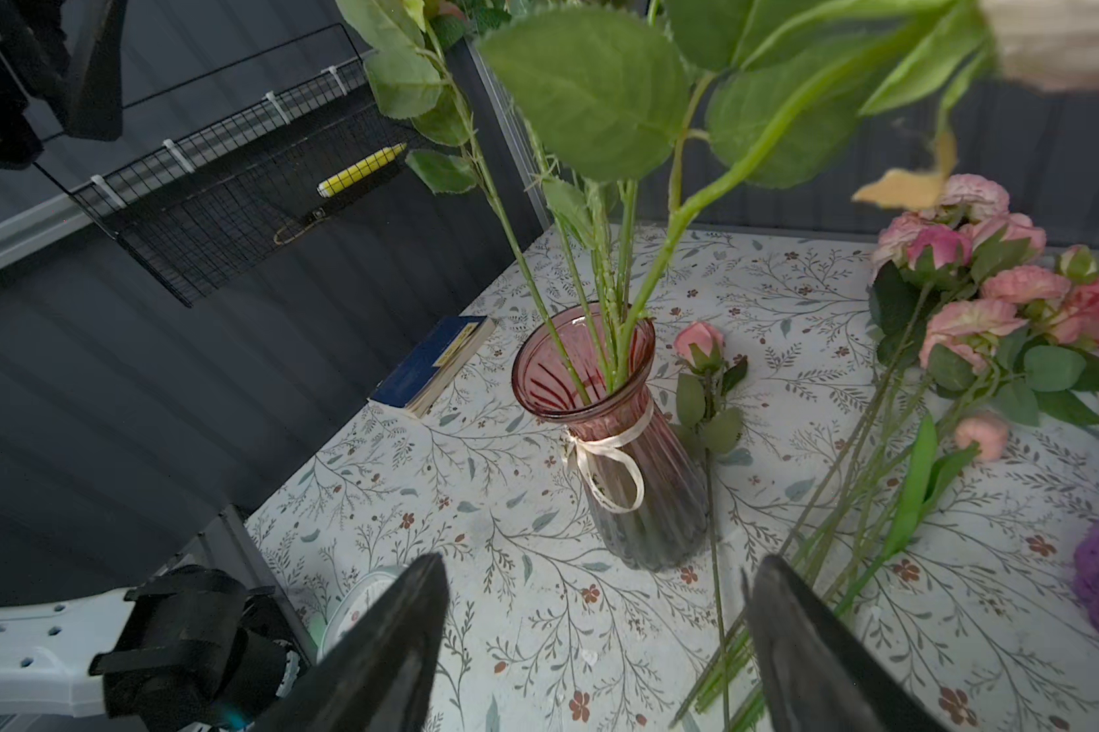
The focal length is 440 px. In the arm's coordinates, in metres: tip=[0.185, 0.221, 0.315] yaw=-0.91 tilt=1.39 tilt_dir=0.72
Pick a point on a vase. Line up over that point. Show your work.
Vase: at (642, 477)
Going straight down, the gripper lands: below the image
Offset right in the image ≈ -0.019 m
Offset up in the image ≈ 0.131 m
Image right, in the arm's axes = (cos(yaw), sin(yaw)) = (cos(-0.91), sin(-0.91)) = (0.614, -0.790)
Image up, in the arm's axes = (-sin(yaw), cos(yaw)) = (0.790, 0.614)
Move = offset right × image right + offset up × image up = -0.019 × (0.614, -0.790) + 0.131 × (0.790, 0.614) = (0.092, 0.095) m
Target = tip + move = (0.185, 0.221) + (0.092, 0.095) = (0.277, 0.316) m
Distance to move = √(0.092² + 0.095²) = 0.132 m
Lined up before the move (within 0.02 m)? 0.132 ≥ 0.02, so no
